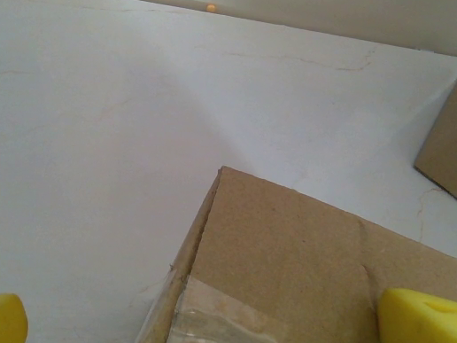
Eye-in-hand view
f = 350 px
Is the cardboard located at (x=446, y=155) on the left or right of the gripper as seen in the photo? Right.
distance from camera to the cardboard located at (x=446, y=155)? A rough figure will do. 0.32 meters.
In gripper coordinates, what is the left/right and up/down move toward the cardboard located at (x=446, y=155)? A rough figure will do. 0.23 meters to the right, 0.05 meters down.
